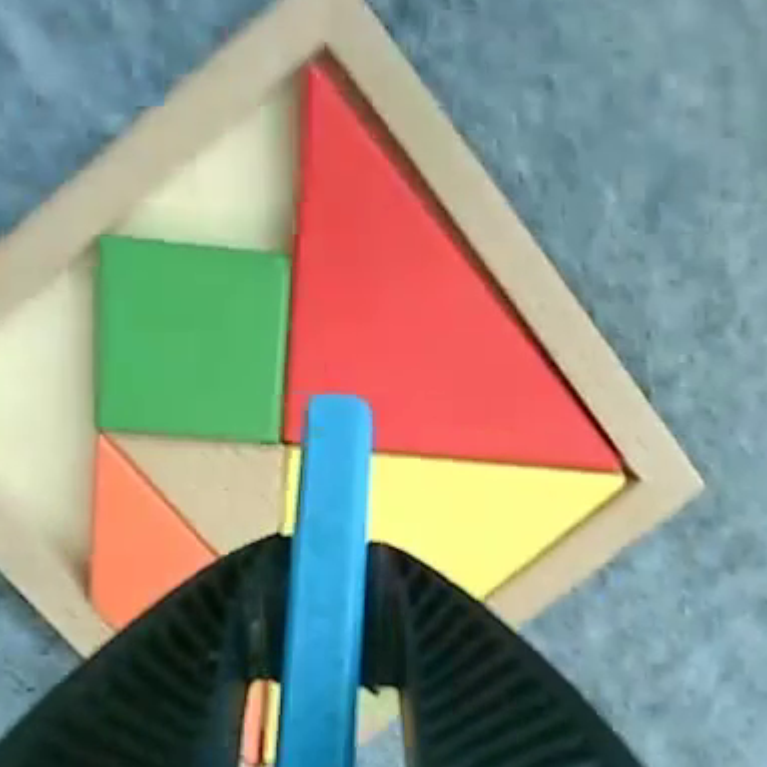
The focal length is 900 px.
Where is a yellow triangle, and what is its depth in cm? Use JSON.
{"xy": [497, 511], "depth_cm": 17.9}
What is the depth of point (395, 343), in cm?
17.0
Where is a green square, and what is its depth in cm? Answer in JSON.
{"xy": [193, 339], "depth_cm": 16.6}
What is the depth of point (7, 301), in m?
0.164
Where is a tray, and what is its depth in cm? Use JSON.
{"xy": [517, 235], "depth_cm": 17.0}
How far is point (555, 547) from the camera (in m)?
0.184
